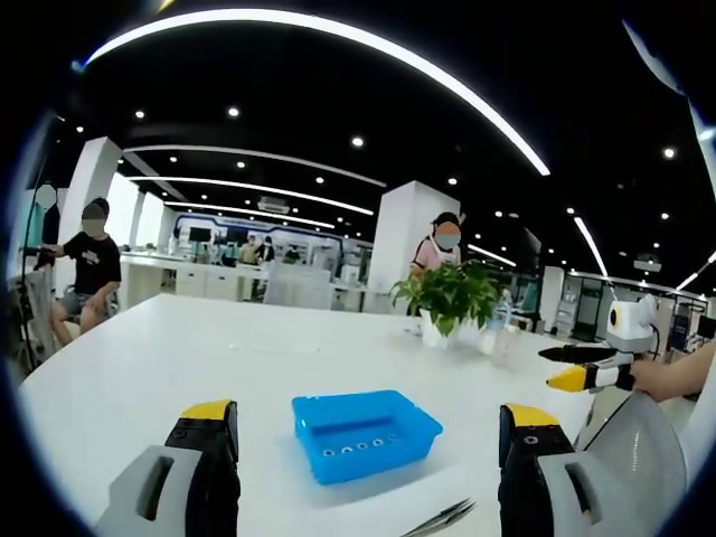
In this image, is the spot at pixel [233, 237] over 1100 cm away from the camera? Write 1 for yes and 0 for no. 0
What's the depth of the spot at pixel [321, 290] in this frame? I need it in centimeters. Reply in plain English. From the lens, the spot at pixel [321, 290] is about 180.7 cm away.
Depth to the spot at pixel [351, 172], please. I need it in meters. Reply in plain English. Seen from the camera, the spot at pixel [351, 172] lies at a depth of 3.539 m.
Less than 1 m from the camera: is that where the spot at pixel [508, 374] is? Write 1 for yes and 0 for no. 1
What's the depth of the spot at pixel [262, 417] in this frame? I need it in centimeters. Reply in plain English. The depth of the spot at pixel [262, 417] is 28.7 cm.
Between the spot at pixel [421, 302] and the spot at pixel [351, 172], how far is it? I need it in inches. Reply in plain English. The distance from the spot at pixel [351, 172] to the spot at pixel [421, 302] is 134.5 in.
